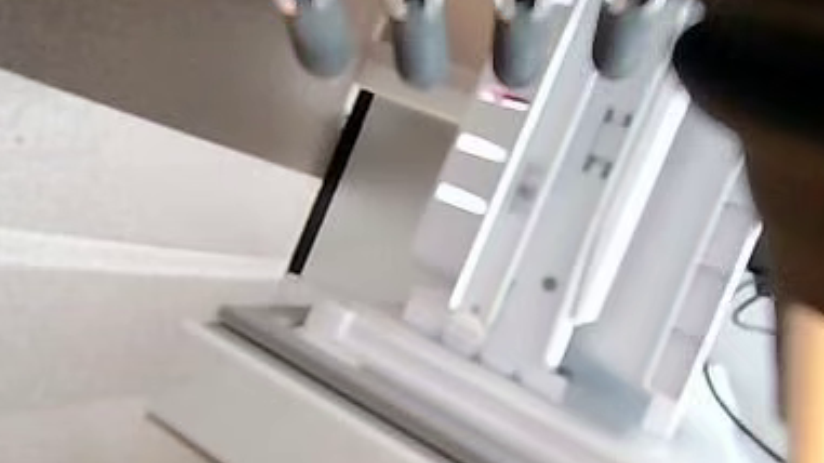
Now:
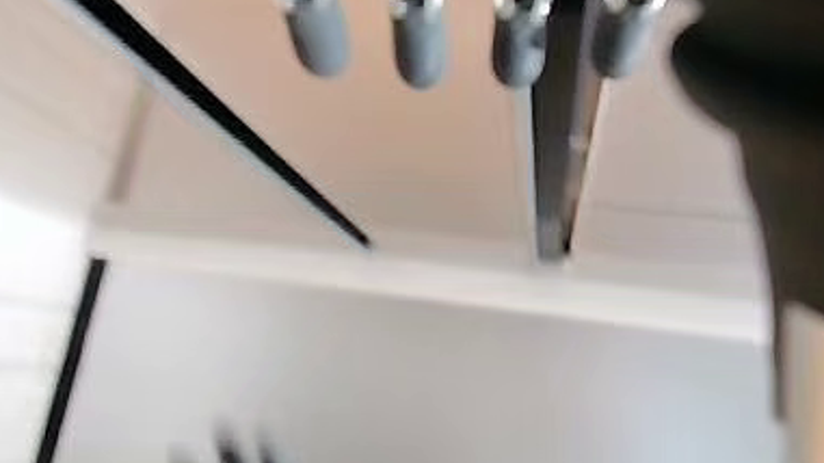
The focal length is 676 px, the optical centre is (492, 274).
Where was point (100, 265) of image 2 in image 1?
[369, 91]
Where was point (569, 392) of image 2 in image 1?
hidden
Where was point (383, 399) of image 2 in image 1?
hidden
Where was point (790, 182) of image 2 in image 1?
on the gripper
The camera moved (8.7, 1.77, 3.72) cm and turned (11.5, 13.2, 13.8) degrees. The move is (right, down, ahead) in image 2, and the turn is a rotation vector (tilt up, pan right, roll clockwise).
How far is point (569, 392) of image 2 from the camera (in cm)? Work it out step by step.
Match in image 1: hidden, so can't triangulate
Estimated depth: about 81.7 cm
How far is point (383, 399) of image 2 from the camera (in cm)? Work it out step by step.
Match in image 1: hidden, so can't triangulate
Estimated depth: about 83.7 cm
